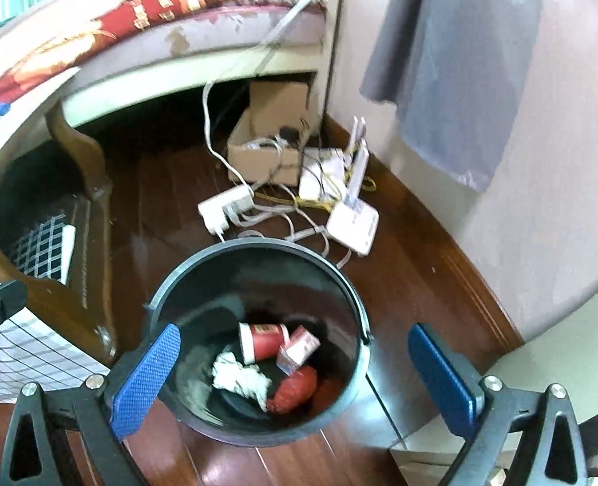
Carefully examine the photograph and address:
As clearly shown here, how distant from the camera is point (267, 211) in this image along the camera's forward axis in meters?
0.689

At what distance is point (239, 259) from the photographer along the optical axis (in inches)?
13.76

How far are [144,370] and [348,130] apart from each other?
899 millimetres

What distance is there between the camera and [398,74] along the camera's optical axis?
39.5cm

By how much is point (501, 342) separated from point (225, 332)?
60.6 cm

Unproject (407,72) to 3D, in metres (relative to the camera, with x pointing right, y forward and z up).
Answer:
(0.189, 0.376, 0.295)

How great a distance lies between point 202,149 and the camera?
2.803 feet

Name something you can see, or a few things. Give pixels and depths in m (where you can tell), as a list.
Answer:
- bed (184, 23): 0.466 m
- open cardboard box (266, 148)
- wood floor (414, 250): 0.644 m
- white router (352, 223): 0.639 m

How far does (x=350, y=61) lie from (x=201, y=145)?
57.2cm

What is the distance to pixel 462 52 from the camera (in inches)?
9.49

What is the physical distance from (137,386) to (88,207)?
722 millimetres

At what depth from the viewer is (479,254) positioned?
0.521 m

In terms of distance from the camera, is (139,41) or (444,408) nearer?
(444,408)

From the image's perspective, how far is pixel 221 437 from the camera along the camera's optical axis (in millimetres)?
192

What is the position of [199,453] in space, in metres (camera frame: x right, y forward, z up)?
(-0.174, 0.352, -0.375)

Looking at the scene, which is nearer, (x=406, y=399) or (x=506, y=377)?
(x=506, y=377)

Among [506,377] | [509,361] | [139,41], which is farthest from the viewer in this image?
[139,41]

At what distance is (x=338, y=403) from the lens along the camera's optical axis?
8.84 inches
